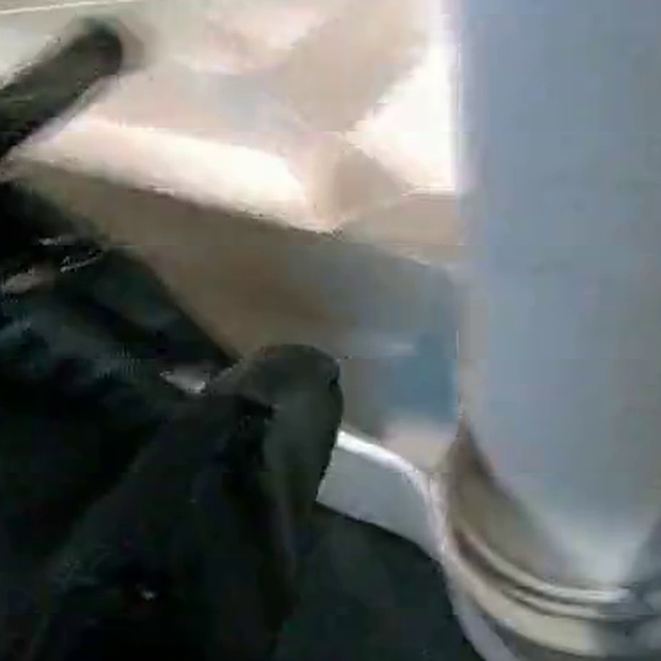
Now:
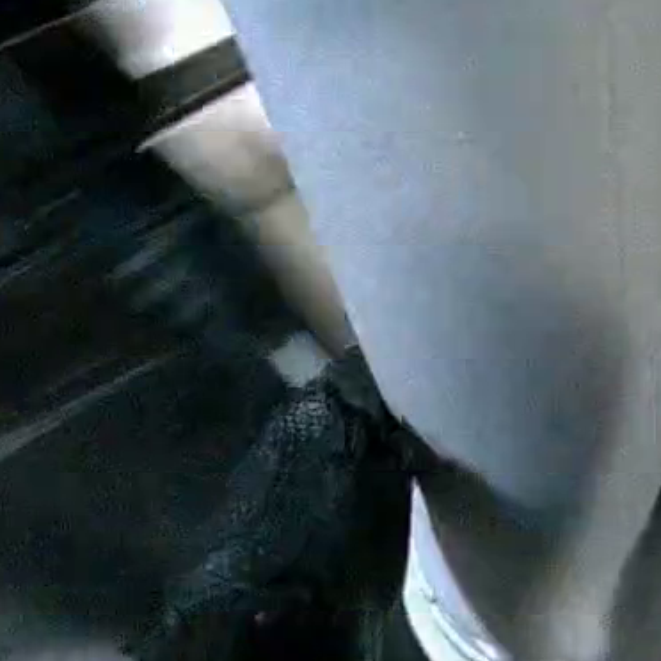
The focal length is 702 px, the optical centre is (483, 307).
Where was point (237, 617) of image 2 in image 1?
on the gripper
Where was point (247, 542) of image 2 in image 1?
on the gripper
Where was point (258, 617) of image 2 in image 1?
on the gripper
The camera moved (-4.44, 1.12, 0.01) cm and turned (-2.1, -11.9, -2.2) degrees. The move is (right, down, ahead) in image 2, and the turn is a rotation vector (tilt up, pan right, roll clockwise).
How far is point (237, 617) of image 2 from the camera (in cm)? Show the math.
Same point in image 1: it moves with the camera, so can't triangulate
Depth by eye ≈ 6.2 cm
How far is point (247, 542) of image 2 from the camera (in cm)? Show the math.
Same point in image 1: it moves with the camera, so can't triangulate
Depth by eye ≈ 6.8 cm
